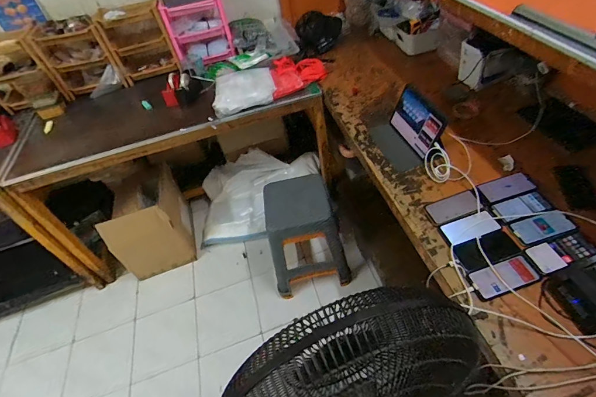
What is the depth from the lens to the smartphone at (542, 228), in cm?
94.7
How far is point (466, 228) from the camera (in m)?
0.963
